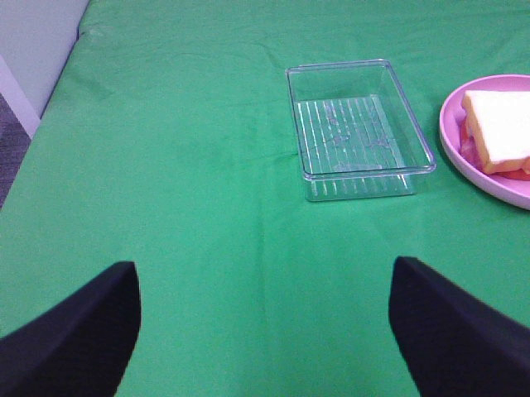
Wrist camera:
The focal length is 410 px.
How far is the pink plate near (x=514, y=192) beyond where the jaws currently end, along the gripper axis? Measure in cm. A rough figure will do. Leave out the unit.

27

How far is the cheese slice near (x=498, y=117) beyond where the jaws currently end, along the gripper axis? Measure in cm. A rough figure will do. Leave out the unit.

34

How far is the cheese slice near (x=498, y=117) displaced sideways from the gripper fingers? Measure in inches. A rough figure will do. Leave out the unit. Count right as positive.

10

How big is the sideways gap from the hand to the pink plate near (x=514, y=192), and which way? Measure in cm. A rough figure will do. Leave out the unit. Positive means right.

25

